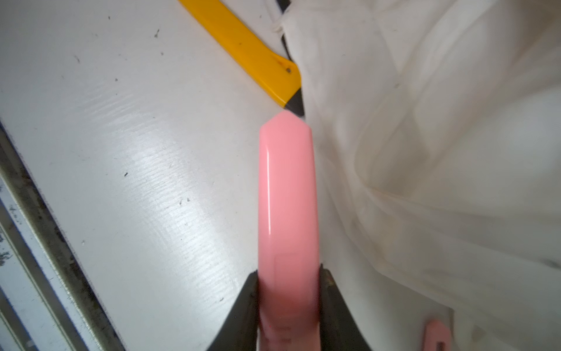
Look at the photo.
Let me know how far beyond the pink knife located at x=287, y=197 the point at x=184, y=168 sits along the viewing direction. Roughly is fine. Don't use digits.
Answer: nine centimetres
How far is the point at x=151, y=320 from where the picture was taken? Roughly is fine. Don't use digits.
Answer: seventeen centimetres
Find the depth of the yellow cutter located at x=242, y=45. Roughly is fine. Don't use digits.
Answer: seventeen centimetres
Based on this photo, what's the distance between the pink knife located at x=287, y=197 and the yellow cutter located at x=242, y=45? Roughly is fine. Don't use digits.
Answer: fifteen centimetres
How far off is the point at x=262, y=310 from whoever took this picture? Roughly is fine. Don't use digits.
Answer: eight centimetres
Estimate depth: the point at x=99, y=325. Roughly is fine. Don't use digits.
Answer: seventeen centimetres
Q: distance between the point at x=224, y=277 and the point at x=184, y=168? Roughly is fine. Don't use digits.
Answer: ten centimetres
